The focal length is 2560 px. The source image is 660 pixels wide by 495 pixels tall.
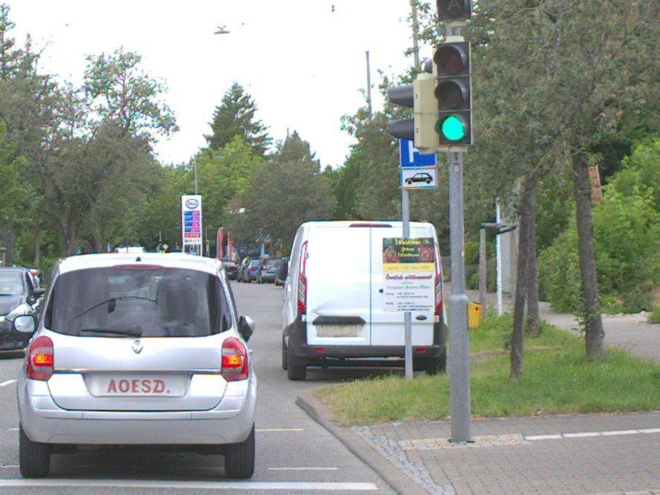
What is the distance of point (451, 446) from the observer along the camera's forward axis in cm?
2076

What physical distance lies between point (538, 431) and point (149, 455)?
595 centimetres

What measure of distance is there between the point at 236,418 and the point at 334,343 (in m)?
14.1

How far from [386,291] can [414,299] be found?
187 centimetres

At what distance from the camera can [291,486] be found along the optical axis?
705 inches

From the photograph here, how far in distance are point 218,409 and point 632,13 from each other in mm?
10732

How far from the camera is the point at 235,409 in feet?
55.4

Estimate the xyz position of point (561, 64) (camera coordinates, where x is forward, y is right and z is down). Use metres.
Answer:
(26.13, 2.35, -1.85)

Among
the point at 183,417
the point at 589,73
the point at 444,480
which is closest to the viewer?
the point at 183,417

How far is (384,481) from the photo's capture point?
59.9 ft

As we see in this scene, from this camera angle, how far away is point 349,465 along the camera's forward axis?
1973cm

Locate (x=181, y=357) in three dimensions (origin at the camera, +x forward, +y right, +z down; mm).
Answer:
(16874, -982, 721)

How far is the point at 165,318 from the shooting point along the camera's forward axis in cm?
1702

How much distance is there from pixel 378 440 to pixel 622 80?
593 centimetres

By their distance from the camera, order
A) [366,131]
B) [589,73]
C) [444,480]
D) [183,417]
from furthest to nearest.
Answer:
[366,131]
[589,73]
[444,480]
[183,417]

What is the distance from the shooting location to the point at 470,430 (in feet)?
73.9

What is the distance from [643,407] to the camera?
75.3ft

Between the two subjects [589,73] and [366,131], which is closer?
[589,73]

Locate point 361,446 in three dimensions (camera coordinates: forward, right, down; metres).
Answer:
(21.32, 0.26, 1.65)

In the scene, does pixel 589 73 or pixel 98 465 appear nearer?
pixel 98 465

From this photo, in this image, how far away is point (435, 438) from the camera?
21.8 meters

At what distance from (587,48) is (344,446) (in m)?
6.54
